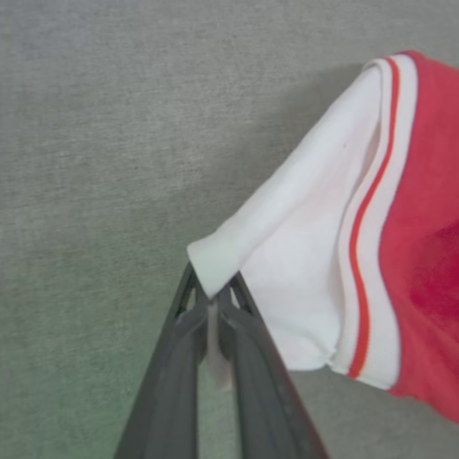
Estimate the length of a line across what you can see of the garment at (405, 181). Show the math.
Actual size ≈ 15.2 cm
Endpoints: (405, 52), (405, 395)
Apparent size = 395 - 52 = 343 px
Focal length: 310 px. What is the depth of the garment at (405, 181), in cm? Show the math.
Depth = focal length * actual size / apparent size = 310 * 15.2 / 343 = 13.7 cm
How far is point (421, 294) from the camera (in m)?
0.138
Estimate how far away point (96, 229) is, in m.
0.134
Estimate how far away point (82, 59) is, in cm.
15.0
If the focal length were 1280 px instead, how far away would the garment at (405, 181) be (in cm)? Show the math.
Depth = focal length * actual size / apparent size = 1280 * 15.2 / 343 = 56.7 cm
